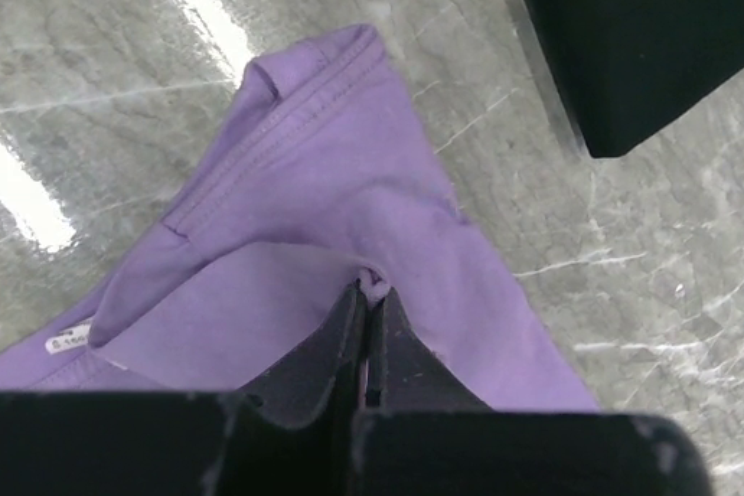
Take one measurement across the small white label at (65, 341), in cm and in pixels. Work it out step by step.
Real size: about 1.6 cm
Opposite edges: (47, 351), (90, 329)
Apparent size = sqrt((90 - 47)^2 + (351 - 329)^2) = 48 px
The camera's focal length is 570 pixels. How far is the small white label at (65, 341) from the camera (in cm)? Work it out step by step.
Depth = focal length * real size / apparent size = 570 * 1.6 / 48 = 19.0 cm
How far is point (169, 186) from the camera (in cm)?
19.7
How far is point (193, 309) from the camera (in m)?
0.193
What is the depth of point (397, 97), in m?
0.201
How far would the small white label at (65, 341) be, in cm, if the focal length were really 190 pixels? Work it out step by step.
Depth = focal length * real size / apparent size = 190 * 1.6 / 48 = 6.3 cm
